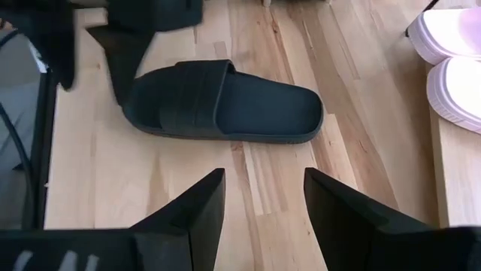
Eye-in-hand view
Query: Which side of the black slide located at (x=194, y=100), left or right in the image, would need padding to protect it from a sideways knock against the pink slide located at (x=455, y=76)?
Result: right
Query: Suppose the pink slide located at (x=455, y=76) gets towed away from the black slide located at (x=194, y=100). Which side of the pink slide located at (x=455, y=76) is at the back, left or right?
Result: left
